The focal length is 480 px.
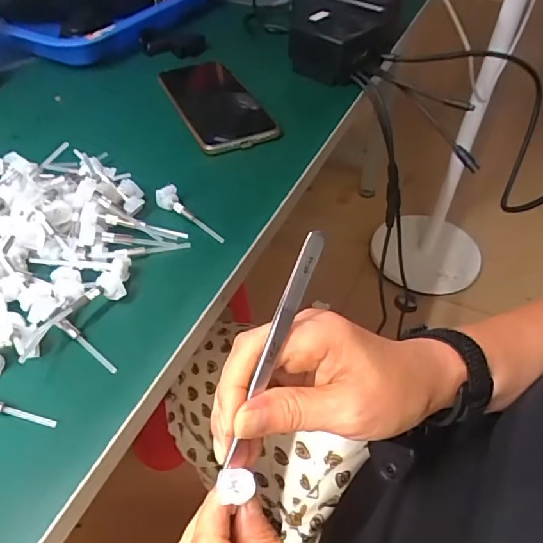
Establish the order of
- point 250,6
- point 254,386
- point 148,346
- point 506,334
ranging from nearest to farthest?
1. point 254,386
2. point 148,346
3. point 506,334
4. point 250,6

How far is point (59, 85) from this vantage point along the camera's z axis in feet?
1.662

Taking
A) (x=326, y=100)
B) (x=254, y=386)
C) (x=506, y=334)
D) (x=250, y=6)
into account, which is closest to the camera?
(x=254, y=386)

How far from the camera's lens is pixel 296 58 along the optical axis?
52.2 centimetres

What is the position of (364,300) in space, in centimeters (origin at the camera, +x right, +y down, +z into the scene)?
(26.4, 8.3, 137.7)

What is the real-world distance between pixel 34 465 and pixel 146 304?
113mm

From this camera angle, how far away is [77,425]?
0.263 m

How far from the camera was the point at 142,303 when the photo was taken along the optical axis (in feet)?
1.056

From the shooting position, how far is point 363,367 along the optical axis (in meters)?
0.241

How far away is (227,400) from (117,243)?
0.163m

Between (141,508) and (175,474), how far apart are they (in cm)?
7.1

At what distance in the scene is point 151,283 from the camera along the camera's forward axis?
0.336m

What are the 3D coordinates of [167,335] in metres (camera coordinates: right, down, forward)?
(-0.066, 0.040, 0.306)

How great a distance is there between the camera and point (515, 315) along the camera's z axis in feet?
1.160

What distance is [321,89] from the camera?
1.652 feet

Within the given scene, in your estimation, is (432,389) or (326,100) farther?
(326,100)

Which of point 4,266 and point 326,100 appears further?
point 326,100

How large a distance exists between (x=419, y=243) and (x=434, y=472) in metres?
1.032

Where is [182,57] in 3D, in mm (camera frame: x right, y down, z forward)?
(-103, -249, 561)

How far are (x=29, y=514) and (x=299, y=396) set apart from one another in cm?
14.6

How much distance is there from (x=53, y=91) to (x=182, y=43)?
163 mm

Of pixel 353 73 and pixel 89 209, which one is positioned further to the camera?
pixel 353 73

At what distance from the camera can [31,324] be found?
298 millimetres
